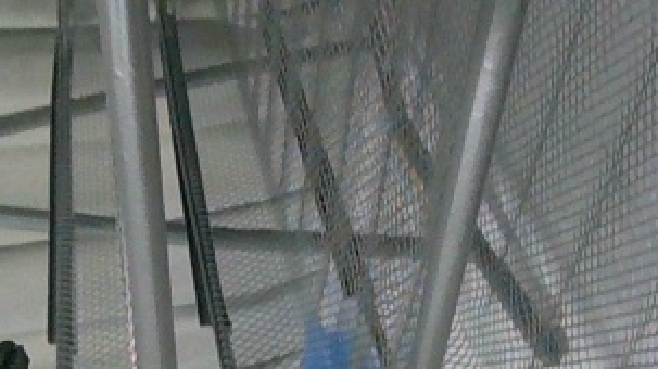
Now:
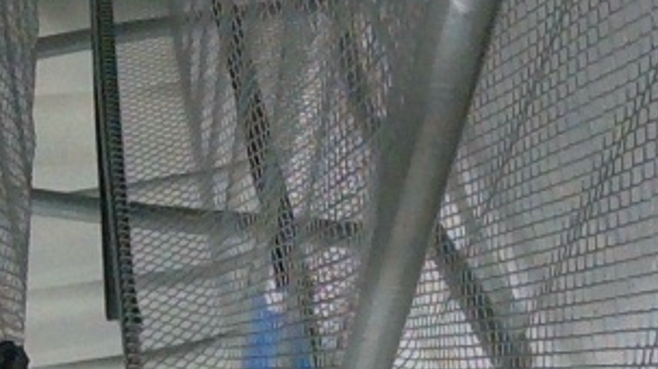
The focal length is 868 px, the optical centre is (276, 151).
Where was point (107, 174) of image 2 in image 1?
[190, 203]
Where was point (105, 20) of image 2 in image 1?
[176, 70]
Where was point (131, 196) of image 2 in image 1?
[213, 221]
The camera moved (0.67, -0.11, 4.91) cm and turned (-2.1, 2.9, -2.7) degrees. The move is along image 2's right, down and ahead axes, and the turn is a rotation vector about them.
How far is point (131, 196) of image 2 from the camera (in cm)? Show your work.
Match in image 1: (213, 221)
Lens distortion: small
With the camera's turn undone = (213, 221) rotated by (2.1, -2.9, 2.7) degrees = (166, 185)
Parallax in x = 166 − 131 = 35 px
Pixels from centre = 166 − 276 = -110 px
Depth = (focal length × move right − pixels from centre × move ahead) ÷ parallax = (868 × 0.67 − (-110) × 4.91) ÷ 35 = (581.56 − (-540.1)) ÷ 35 = 1121.66 ÷ 35 = 32.0 cm
